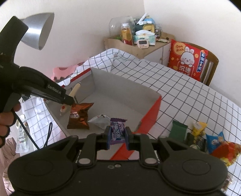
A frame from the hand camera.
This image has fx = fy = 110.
distance from camera to the point at (135, 8) (inches):
29.9
the purple candy at (117, 131) range from camera (inches):
5.1
camera range to the point at (178, 48) (inches):
30.7
